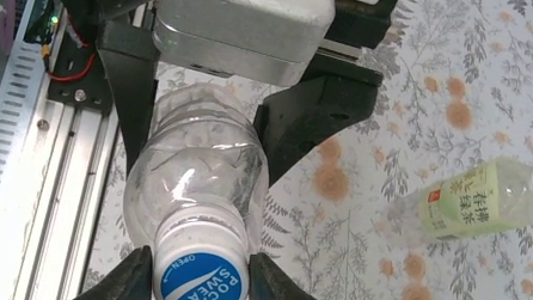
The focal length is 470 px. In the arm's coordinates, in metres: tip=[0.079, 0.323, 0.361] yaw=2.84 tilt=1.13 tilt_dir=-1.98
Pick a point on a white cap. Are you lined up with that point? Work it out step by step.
White cap: at (200, 245)
Spot straight below the gripper: (198, 261)
Offset right in the image: about -0.002 m
Offset up in the image: about 0.004 m
Image right, in the arm's axes = (cos(yaw), sin(yaw)) = (cos(2.84), sin(2.84)) = (-0.955, 0.297)
Image up, in the arm's axes = (-sin(yaw), cos(yaw)) = (-0.297, -0.955)
Move = offset right * image right + offset up * image up = -0.002 * (-0.955, 0.297) + 0.004 * (-0.297, -0.955) = (0.001, -0.004) m
Goal = tip + move = (0.079, 0.323) + (0.001, -0.004) = (0.080, 0.319) m
Length of the move = sqrt(0.001^2 + (-0.004)^2) = 0.004 m
Lined up (within 0.02 m)? 0.004 < 0.02, so yes
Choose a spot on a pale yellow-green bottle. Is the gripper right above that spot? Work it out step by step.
Pale yellow-green bottle: at (501, 196)
Spot straight below the gripper: (198, 261)
Offset right in the image: about 0.305 m
Offset up in the image: about 0.087 m
Image right, in the arm's axes = (cos(yaw), sin(yaw)) = (cos(2.84), sin(2.84)) = (-0.955, 0.297)
Image up, in the arm's axes = (-sin(yaw), cos(yaw)) = (-0.297, -0.955)
Move = offset right * image right + offset up * image up = 0.305 * (-0.955, 0.297) + 0.087 * (-0.297, -0.955) = (-0.317, 0.008) m
Goal = tip + move = (0.079, 0.323) + (-0.317, 0.008) = (-0.238, 0.331) m
Length of the move = sqrt((-0.317)^2 + 0.008^2) = 0.317 m
Lined up (within 0.02 m)? 0.317 >= 0.02, so no
